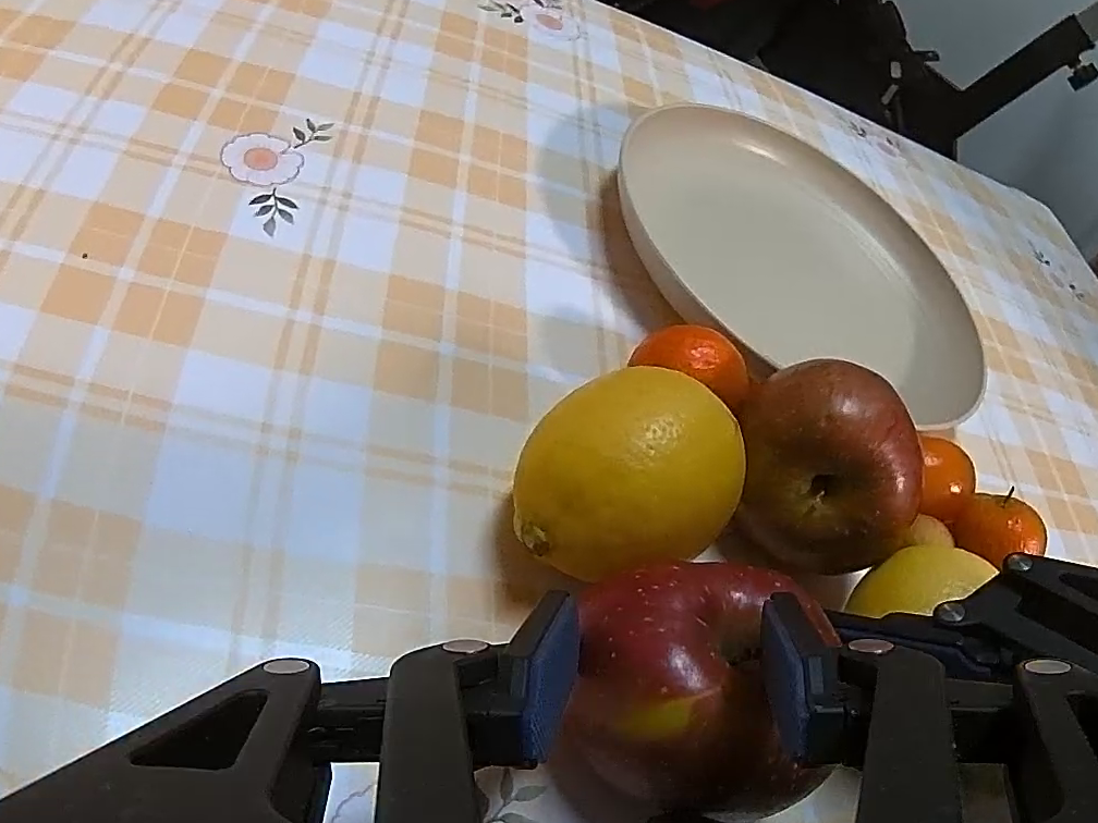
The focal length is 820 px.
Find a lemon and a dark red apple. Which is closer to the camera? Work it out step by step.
Lemon: pixel (632, 471), depth: about 19.2 cm
Dark red apple: pixel (669, 708), depth: about 14.3 cm
Compare the depths: 14.3 < 19.2
Answer: dark red apple
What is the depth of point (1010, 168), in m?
1.433
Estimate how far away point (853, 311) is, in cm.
37.7
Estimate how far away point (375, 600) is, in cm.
19.0
